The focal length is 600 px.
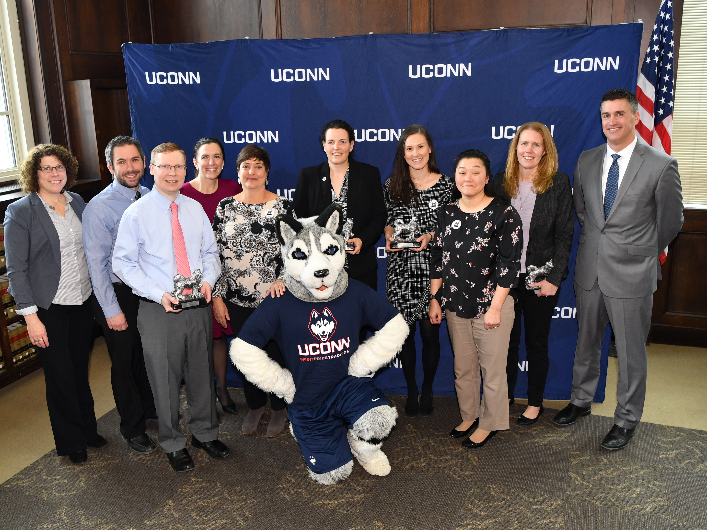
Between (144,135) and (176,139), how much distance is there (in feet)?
0.75

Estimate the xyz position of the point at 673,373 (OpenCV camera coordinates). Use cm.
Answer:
(219, 75, 422)

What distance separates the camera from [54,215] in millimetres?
2915

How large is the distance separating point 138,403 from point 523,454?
2112 millimetres

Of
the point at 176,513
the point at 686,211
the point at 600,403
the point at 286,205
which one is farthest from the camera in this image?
the point at 686,211

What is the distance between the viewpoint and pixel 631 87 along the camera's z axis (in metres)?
3.40

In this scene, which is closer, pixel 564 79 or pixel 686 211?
pixel 564 79

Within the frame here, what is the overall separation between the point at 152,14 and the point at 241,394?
3697 millimetres

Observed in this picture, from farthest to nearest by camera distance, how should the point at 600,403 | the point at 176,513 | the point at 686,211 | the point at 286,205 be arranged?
the point at 686,211
the point at 600,403
the point at 286,205
the point at 176,513

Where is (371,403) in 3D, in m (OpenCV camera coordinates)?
(0.09, 0.66, 2.85)

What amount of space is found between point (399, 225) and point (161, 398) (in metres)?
1.56

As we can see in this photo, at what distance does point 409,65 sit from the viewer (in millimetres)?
3607

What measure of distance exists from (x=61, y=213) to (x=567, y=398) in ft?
10.4

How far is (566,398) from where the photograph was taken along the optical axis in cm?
385

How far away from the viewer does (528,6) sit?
15.3ft

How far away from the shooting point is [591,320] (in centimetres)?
334

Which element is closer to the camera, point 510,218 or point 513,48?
point 510,218

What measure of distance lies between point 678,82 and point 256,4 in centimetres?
342

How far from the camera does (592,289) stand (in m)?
3.25

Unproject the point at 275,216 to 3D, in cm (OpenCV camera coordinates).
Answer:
(-42, -26, 317)

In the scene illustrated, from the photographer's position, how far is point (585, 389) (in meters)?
3.53

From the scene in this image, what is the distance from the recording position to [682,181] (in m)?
4.77
